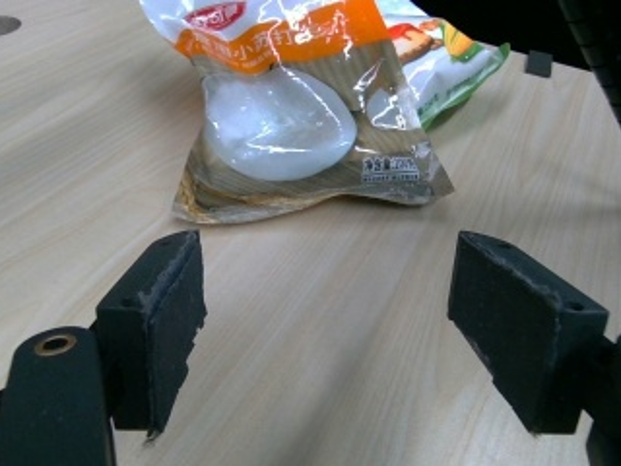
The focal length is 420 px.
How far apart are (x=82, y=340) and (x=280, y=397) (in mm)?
111

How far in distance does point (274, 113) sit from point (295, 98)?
2.0 cm

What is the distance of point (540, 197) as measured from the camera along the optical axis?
25.8 cm

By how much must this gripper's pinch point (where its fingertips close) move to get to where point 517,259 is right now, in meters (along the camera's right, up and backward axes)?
(0.037, 0.002, 0.027)

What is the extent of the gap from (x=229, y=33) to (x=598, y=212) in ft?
0.81

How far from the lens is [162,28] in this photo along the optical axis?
270mm

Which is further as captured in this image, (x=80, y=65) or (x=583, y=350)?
(x=80, y=65)

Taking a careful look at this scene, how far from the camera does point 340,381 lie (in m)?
0.17

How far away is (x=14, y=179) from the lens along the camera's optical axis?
0.23 metres

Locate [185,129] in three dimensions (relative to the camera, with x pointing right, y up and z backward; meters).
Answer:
(-0.083, 0.069, -0.276)

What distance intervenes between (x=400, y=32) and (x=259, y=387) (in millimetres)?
238

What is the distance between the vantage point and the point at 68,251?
0.20 m

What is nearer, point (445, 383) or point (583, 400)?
point (583, 400)

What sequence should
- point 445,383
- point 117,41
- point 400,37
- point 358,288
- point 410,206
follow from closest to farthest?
point 445,383
point 358,288
point 410,206
point 400,37
point 117,41

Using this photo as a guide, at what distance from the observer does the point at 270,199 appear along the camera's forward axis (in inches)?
8.76

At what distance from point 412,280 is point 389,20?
0.18 metres

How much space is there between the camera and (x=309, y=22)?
264 millimetres

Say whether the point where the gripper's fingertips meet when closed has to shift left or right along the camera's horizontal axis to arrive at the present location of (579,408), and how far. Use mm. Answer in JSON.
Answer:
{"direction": "right", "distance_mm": 42}

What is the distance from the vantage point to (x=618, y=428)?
0.07m

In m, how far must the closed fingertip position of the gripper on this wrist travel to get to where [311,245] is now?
0.10

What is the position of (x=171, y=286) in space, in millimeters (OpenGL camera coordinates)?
(-26, -10, -79)

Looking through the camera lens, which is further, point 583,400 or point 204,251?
point 204,251

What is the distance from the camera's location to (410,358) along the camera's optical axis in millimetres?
179

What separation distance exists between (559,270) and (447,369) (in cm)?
9.0

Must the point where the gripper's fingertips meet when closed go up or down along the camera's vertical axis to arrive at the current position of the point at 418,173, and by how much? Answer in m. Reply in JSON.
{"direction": "up", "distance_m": 0.040}

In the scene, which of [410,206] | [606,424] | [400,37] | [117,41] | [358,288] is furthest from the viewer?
[117,41]

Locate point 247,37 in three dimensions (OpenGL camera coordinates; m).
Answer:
(-0.040, 0.122, -0.262)
